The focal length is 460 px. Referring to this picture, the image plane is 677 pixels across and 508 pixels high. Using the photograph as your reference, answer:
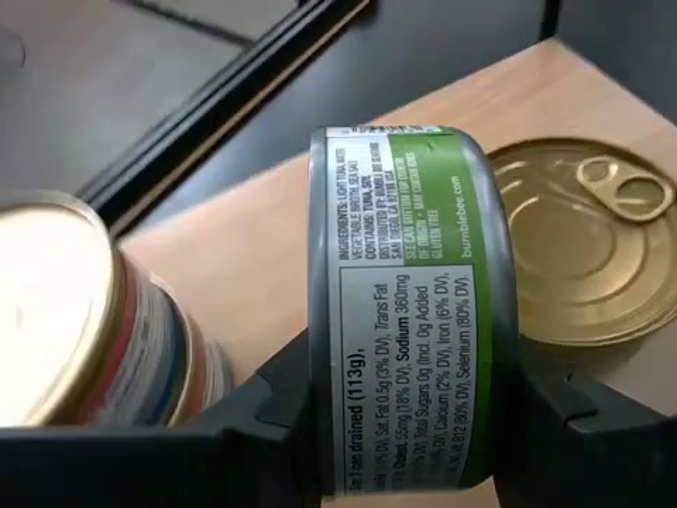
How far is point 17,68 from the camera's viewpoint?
2.412 m

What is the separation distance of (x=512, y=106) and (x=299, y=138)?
145 mm

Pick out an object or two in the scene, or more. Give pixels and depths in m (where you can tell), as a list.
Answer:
- green-and-white paper label [409,305]: 0.073 m
- pull ring [598,172]

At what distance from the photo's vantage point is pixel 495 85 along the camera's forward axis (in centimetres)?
25.1

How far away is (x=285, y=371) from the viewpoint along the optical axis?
0.075 meters

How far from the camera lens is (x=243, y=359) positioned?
0.191 metres

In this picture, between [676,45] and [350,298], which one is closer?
[350,298]

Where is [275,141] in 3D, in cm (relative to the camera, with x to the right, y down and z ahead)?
(-4.4, -7.9, 32.4)

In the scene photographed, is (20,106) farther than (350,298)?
Yes

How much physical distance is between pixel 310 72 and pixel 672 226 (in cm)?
28.5

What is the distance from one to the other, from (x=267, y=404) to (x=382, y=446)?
0.023 meters

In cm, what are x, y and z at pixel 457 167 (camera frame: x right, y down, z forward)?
(2.2, -1.6, 8.5)

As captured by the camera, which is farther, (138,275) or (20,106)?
(20,106)

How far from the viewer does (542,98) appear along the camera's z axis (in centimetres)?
23.4

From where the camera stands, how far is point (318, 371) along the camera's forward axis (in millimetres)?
75

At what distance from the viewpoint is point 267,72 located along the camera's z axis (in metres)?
0.366

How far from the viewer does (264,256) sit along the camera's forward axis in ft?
0.719
